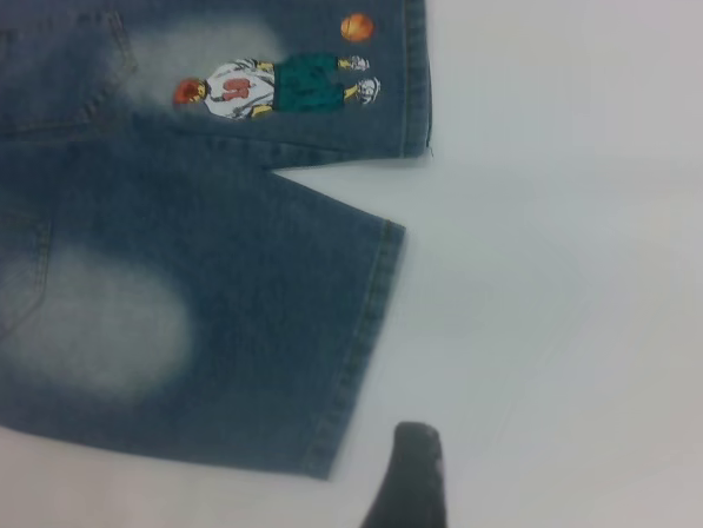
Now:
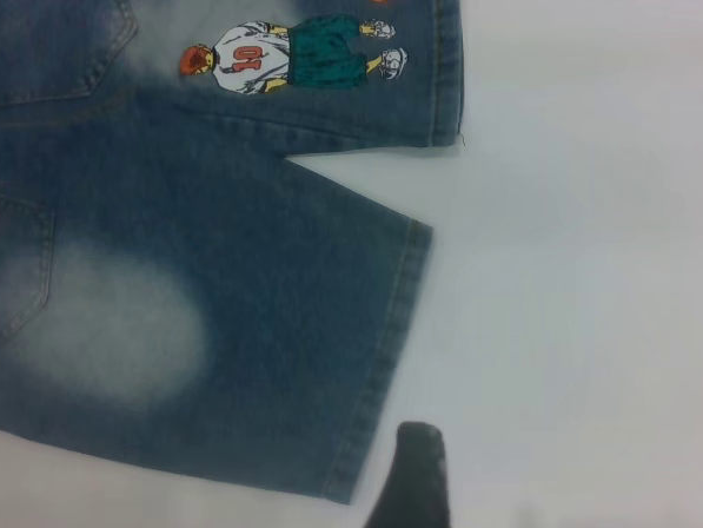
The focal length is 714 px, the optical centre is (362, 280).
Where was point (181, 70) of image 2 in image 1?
[175, 99]
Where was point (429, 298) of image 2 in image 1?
[402, 290]
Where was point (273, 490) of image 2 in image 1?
[254, 470]
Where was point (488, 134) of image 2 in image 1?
[454, 148]
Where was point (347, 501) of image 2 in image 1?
[326, 477]
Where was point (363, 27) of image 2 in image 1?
[341, 62]
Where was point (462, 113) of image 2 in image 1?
[430, 130]
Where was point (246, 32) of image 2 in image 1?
[235, 67]
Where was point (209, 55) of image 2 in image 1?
[201, 87]
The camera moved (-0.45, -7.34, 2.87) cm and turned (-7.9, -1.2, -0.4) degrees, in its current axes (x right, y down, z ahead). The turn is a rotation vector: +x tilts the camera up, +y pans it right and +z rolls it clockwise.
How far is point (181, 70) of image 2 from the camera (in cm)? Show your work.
In image 1: (175, 99)
Lens distortion: small
Without the rotation = (175, 99) rotated by (7.9, 1.2, 0.4) degrees = (184, -10)
Disparity in y = -10 - 70 = -80 px
Pixels from centre = -10 - 280 = -290 px
Depth = (focal length * move down - pixels from centre * move ahead) / disparity = (714 * (-7.34) - (-290) * 2.87) / (-80) = (-5240.76 - (-832.3)) / (-80) = -4408.46 / (-80) = 55.1 cm
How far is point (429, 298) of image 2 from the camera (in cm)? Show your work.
In image 1: (402, 290)
Lens distortion: small
Without the rotation = (402, 290) rotated by (7.9, 1.2, 0.4) degrees = (418, 191)
Disparity in y = 191 - 298 = -107 px
Pixels from centre = 191 - 280 = -89 px
Depth = (focal length * move down - pixels from centre * move ahead) / disparity = (714 * (-7.34) - (-89) * 2.87) / (-107) = (-5240.76 - (-255.43)) / (-107) = -4985.33 / (-107) = 46.6 cm
